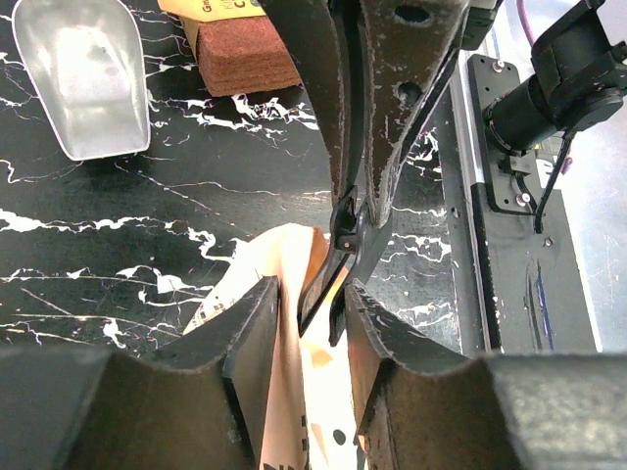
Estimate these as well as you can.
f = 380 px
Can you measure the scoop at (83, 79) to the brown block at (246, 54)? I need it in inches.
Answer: 5.2 in
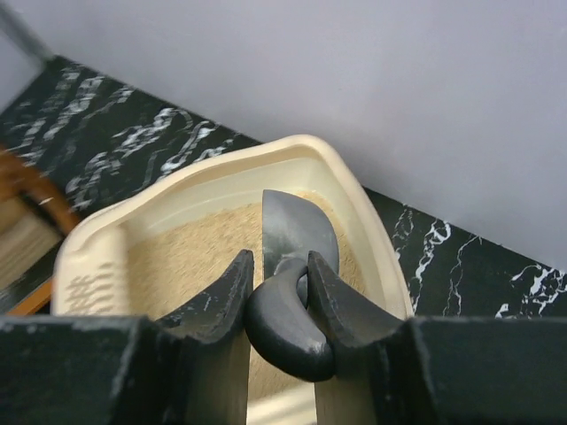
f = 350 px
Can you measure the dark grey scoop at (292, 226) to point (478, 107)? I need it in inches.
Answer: 8.3 in
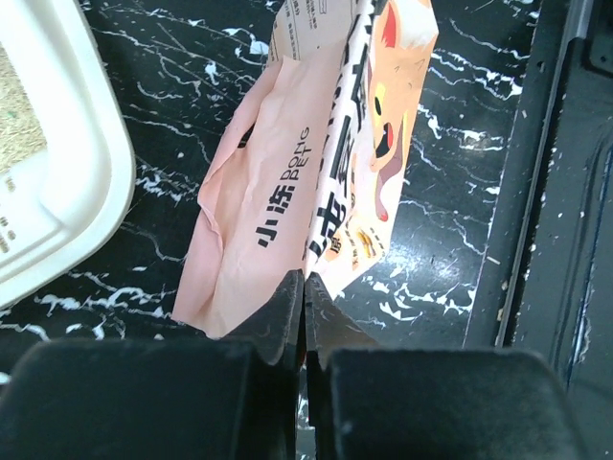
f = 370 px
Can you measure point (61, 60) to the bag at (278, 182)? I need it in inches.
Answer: 6.0 in
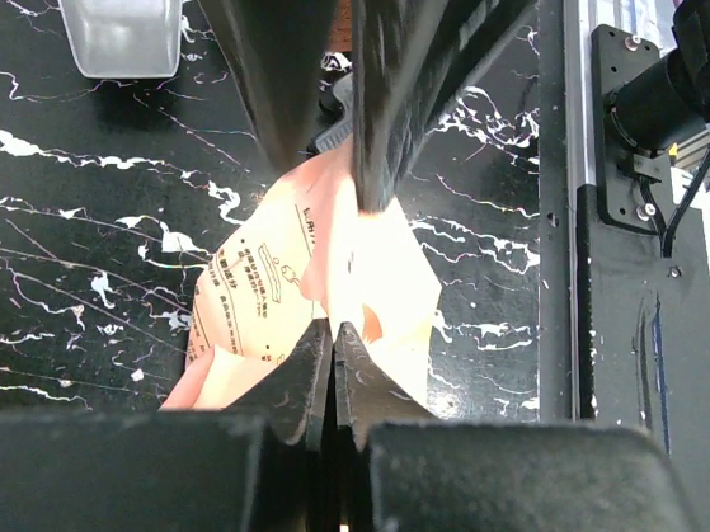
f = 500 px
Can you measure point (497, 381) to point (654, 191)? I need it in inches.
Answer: 8.7 in
